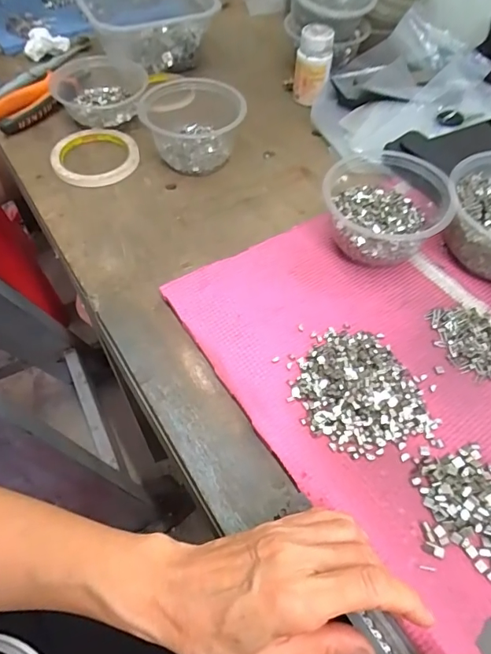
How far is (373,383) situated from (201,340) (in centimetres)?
14.5

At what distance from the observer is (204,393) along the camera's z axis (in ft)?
1.23

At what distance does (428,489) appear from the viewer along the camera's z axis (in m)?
0.32

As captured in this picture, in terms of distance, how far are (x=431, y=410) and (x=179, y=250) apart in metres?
0.28

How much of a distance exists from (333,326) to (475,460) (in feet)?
0.49

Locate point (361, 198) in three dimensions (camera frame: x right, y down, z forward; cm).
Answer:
(11.2, -12.4, 44.2)

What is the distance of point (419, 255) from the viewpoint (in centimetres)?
44.2

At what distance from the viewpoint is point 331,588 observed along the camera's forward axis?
228 mm

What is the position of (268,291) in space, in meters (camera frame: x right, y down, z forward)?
(0.021, -0.033, 0.418)

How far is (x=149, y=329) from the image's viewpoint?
407 mm

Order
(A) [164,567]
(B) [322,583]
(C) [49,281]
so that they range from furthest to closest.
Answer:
1. (C) [49,281]
2. (A) [164,567]
3. (B) [322,583]

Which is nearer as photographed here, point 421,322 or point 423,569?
point 423,569

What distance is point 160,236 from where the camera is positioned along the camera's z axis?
0.47m

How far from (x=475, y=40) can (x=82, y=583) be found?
2.522ft

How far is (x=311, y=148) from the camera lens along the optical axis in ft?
1.82

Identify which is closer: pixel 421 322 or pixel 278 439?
pixel 278 439

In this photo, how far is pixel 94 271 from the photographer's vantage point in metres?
0.44

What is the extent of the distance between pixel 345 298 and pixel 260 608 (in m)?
0.27

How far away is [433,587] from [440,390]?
0.468 feet

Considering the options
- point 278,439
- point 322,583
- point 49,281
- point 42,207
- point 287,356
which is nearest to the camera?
point 322,583

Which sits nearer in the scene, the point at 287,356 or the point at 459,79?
the point at 287,356

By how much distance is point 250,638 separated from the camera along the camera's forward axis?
227 millimetres

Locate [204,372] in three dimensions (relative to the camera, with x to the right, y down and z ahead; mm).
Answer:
(-34, 38, 386)
